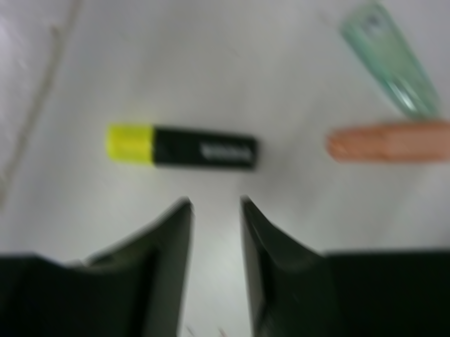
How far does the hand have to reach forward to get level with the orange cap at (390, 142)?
Around 0.052m

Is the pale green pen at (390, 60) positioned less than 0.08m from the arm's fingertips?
No

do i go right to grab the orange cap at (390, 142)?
Yes

